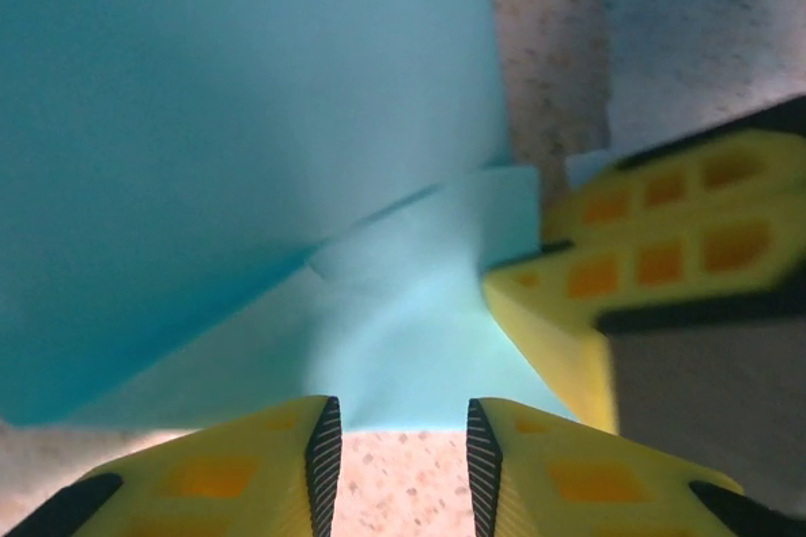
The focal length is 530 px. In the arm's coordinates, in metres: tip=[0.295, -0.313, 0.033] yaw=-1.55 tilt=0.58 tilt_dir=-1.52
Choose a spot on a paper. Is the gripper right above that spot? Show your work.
Paper: at (220, 132)
Going straight down, the gripper lands at: (351, 358)
Offset right in the picture: about -0.018 m
Offset up in the picture: about 0.050 m
Picture right, in the arm's axes = (cos(yaw), sin(yaw)) = (cos(-1.55), sin(-1.55)) = (0.021, -1.000)
Picture up, in the arm's axes = (-sin(yaw), cos(yaw)) = (1.000, 0.021)
Move = offset right * picture right + offset up * picture up = -0.018 * (0.021, -1.000) + 0.050 * (1.000, 0.021) = (0.050, 0.019) m
Goal = tip + move = (0.295, -0.313) + (0.050, 0.019) = (0.345, -0.294) m
Length of the move = sqrt(0.050^2 + 0.019^2) = 0.053 m
Lined up (within 0.02 m)? 0.053 >= 0.02, so no
